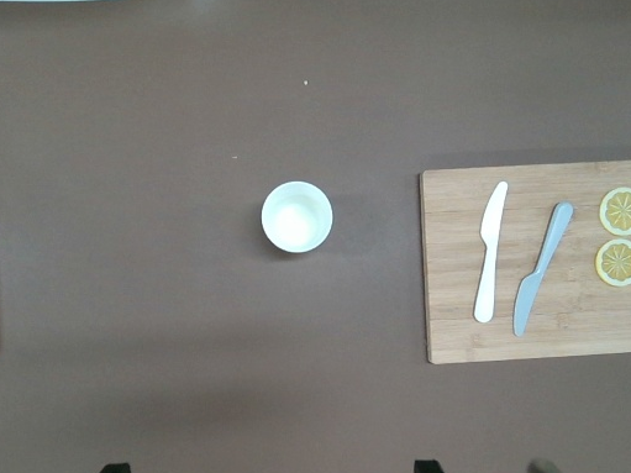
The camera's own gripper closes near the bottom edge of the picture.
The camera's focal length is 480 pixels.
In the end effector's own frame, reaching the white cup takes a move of 0.6cm to the right, 11.0cm up and 42.4cm forward.
